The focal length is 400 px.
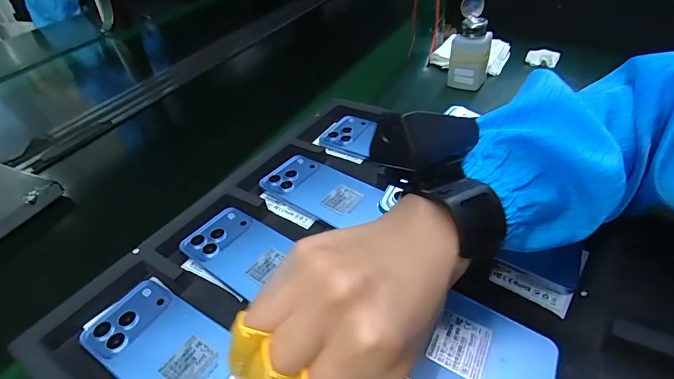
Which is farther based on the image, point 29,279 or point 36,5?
point 36,5

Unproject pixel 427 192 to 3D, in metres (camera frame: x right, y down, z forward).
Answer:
(0.050, 0.002, 0.223)

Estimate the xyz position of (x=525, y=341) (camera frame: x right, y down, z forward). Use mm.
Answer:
(127, 103, 274)

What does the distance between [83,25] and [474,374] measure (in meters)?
1.576

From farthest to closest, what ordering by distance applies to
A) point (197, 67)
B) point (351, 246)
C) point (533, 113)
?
point (197, 67) → point (533, 113) → point (351, 246)

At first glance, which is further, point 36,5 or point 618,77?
point 36,5

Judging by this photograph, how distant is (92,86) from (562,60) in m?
1.551

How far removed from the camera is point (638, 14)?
25.34 inches

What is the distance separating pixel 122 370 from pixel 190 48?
149.7 centimetres

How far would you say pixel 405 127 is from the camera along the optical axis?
0.691ft

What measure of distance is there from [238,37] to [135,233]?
611 millimetres

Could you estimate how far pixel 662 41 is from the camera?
651 millimetres

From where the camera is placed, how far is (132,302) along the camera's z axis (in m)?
0.362

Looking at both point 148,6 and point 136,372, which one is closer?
point 136,372

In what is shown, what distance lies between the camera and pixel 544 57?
0.690 m

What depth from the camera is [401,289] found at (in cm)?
17.6

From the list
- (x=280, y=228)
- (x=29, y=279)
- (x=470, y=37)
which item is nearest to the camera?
(x=280, y=228)

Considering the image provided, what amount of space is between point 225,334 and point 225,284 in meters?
0.058

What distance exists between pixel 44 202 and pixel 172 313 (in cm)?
30.1

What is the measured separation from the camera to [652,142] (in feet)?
0.851

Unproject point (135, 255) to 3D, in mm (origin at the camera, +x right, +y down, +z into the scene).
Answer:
(-199, 65, 389)

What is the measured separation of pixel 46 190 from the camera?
0.520 m

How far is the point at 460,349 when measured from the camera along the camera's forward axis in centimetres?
26.5
